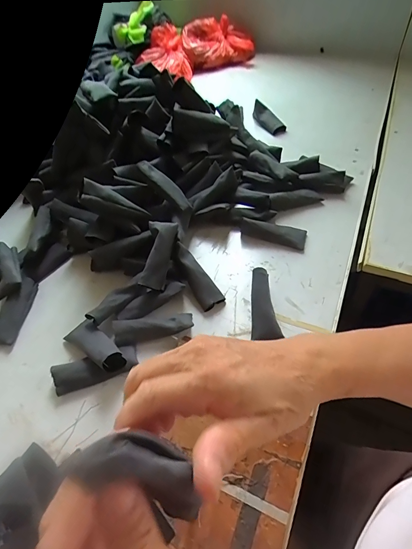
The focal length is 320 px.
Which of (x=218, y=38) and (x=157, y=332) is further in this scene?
(x=218, y=38)

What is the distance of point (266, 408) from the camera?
167 mm

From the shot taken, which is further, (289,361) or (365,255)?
(365,255)

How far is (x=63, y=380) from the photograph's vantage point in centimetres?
39.7

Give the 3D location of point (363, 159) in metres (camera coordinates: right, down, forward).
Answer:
(0.316, -0.230, 0.659)

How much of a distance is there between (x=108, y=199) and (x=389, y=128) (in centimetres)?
61.4

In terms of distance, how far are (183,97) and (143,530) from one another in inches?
24.66

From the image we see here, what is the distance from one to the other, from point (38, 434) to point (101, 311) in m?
0.160

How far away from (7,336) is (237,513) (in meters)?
0.372

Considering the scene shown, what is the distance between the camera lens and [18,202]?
0.682m

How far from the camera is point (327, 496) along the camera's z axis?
402mm

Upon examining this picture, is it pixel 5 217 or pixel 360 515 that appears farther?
pixel 5 217

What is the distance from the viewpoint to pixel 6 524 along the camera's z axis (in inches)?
11.96

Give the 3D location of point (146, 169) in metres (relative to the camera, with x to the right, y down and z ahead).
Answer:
(-0.095, -0.167, 0.516)

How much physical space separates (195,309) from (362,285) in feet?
0.974

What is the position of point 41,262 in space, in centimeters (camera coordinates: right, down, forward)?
(-27.4, -2.0, 53.8)

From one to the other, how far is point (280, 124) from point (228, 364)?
70.8 cm

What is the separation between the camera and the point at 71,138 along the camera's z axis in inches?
21.64

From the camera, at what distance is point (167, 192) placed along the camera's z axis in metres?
0.512

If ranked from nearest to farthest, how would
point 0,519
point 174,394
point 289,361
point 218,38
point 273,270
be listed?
point 174,394
point 289,361
point 0,519
point 273,270
point 218,38

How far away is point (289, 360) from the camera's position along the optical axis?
0.196 m

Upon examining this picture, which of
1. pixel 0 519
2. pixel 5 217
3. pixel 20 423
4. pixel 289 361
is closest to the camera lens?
pixel 289 361

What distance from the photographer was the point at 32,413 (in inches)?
15.44
